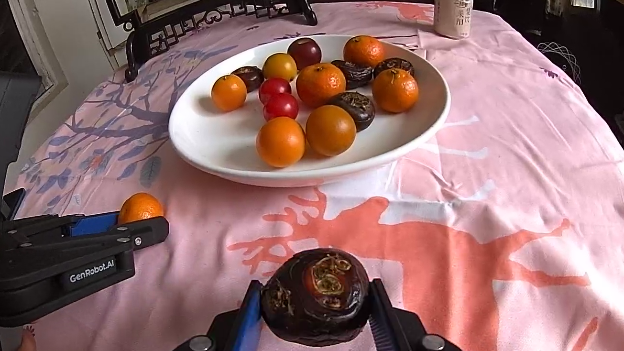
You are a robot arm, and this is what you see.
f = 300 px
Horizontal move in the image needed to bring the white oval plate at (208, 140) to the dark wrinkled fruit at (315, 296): right.
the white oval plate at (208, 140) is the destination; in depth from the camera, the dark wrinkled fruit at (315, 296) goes farther
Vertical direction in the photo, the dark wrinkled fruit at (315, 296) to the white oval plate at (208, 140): up.
